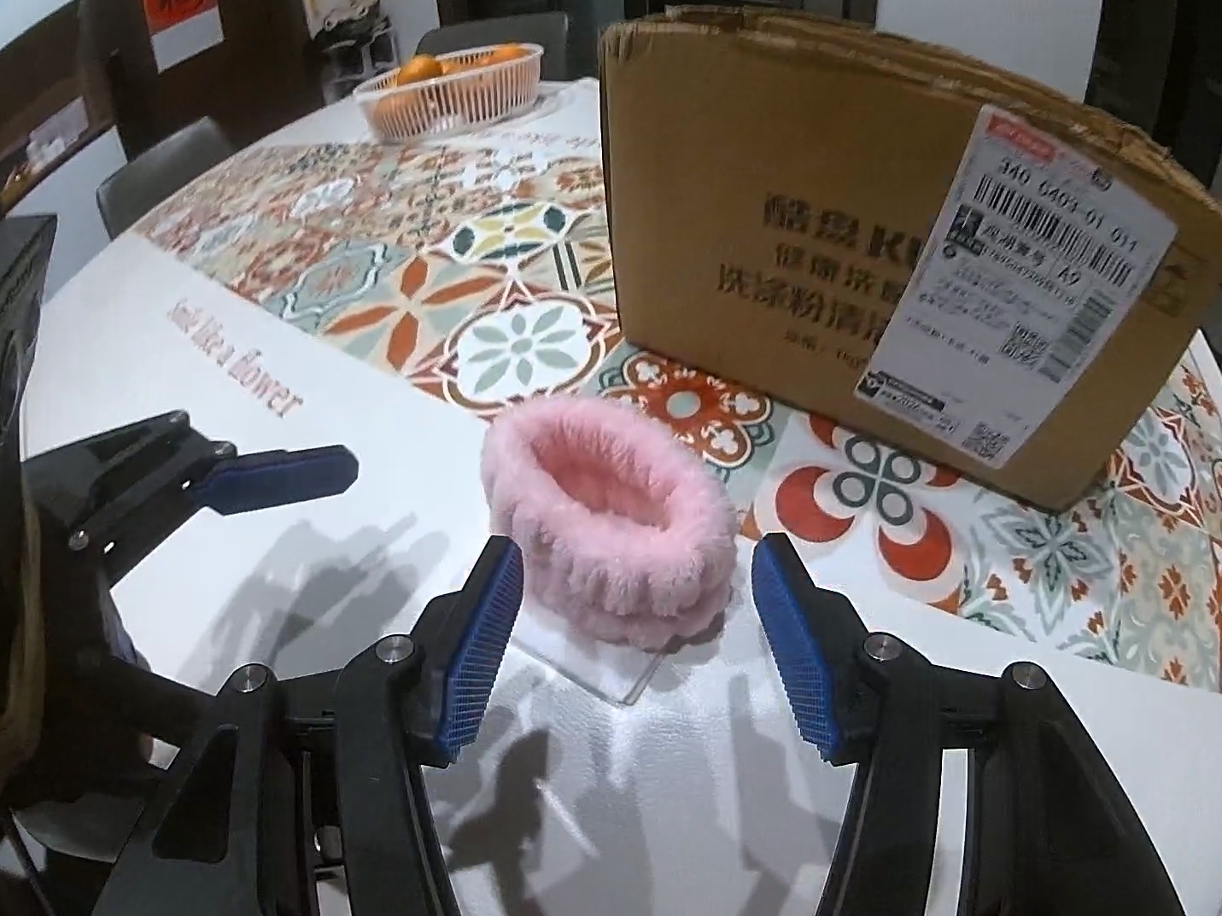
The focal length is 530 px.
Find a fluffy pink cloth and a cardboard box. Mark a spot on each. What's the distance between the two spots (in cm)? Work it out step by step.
Fluffy pink cloth: at (625, 529), depth: about 13.1 cm
Cardboard box: at (895, 236), depth: about 14.6 cm
Gap in the image plane: about 12.0 cm
Depth gap = 14.6 - 13.1 = 1.5 cm
Distance = sqrt(gap in the image plane^2 + depth gap^2) = sqrt(12.0^2 + 1.5^2) = 12.1 cm
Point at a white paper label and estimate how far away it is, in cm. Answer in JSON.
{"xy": [1043, 252], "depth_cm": 11.9}
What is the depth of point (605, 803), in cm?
12.3
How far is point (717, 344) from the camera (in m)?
0.222
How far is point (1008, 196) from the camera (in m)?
0.115
